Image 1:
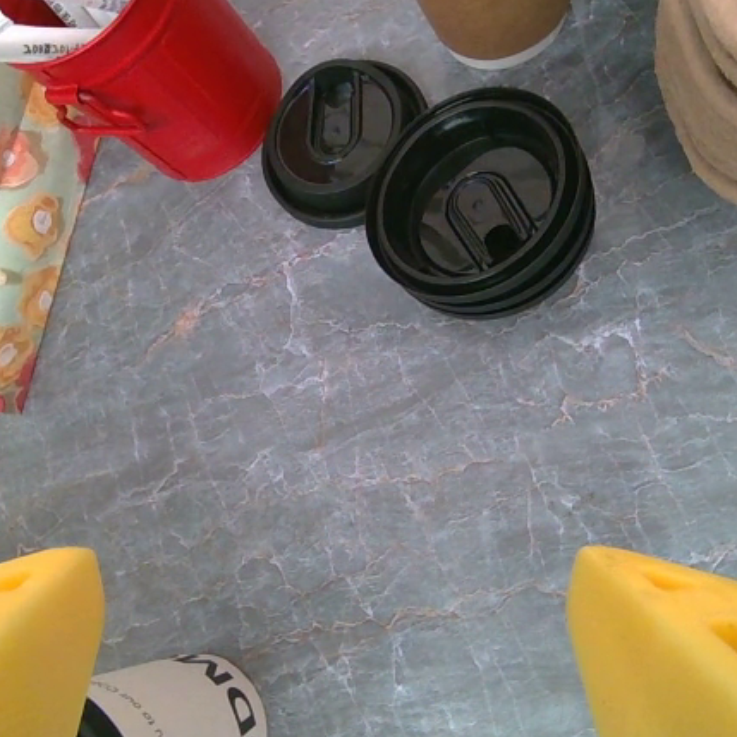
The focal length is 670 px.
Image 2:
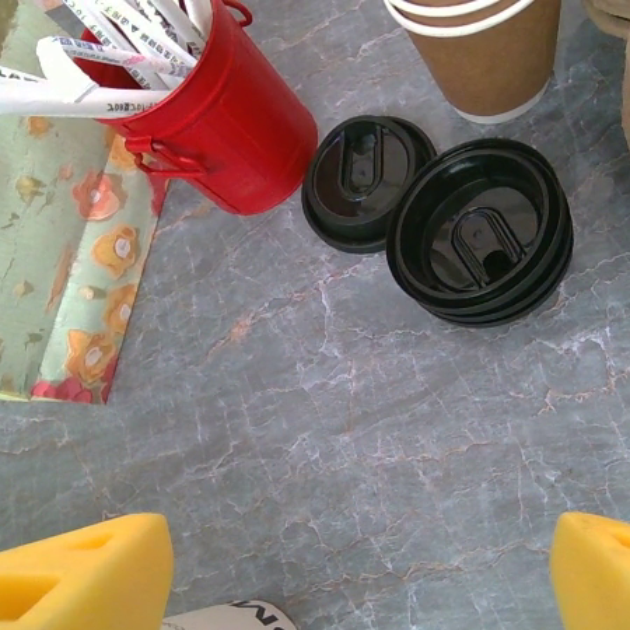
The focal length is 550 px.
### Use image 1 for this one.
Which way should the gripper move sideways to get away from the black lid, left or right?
Left

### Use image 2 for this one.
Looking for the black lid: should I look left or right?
Right

